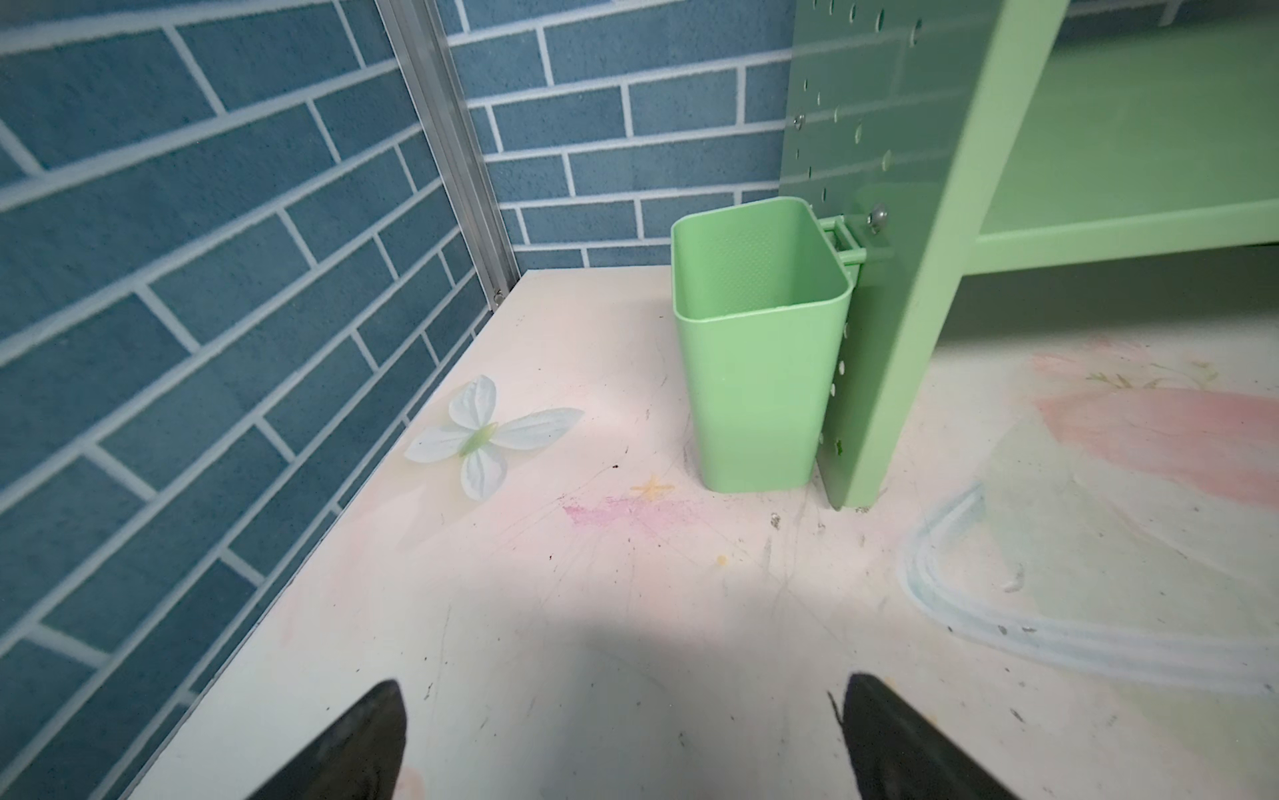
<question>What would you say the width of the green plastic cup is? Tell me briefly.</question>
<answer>About 0.058 m, judging by the image.</answer>
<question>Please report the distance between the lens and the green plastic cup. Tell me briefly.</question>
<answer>0.164 m or so.</answer>
